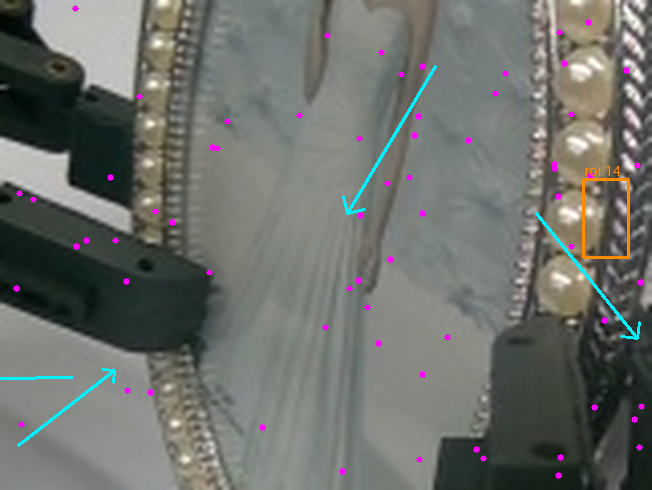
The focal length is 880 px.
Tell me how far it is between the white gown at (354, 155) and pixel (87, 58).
0.354 metres

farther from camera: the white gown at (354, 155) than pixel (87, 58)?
No

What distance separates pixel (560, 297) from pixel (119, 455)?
0.178 metres

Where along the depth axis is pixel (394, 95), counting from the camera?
0.128 metres

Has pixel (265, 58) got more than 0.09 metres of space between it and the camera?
Yes

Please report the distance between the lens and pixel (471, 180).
0.112 metres

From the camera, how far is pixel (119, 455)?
0.245 metres

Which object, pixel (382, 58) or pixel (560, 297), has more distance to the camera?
Pixel (382, 58)

